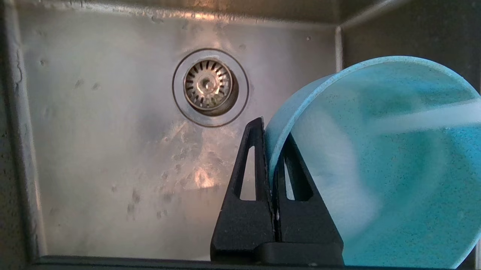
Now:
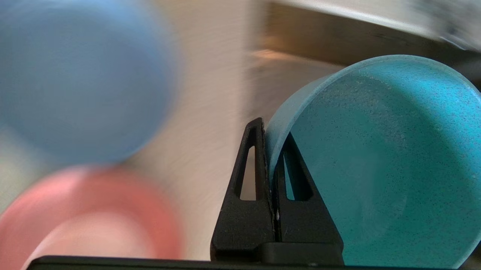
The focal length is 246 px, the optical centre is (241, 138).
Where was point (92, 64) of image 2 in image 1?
out of view
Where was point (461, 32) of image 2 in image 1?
out of view
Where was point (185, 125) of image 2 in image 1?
out of view
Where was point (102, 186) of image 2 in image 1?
out of view
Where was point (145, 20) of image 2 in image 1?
out of view
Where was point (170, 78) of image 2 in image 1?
out of view
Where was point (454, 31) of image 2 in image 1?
out of view
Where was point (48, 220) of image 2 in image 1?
out of view
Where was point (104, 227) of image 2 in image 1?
out of view
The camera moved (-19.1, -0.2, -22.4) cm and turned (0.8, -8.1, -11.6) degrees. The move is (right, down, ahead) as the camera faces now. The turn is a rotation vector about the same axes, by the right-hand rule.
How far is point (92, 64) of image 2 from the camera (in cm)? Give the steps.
Same point in image 1: out of view, so can't triangulate
Depth by eye: about 27.6 cm
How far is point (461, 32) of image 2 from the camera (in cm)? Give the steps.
Same point in image 1: out of view, so can't triangulate
Depth by eye: about 39.2 cm
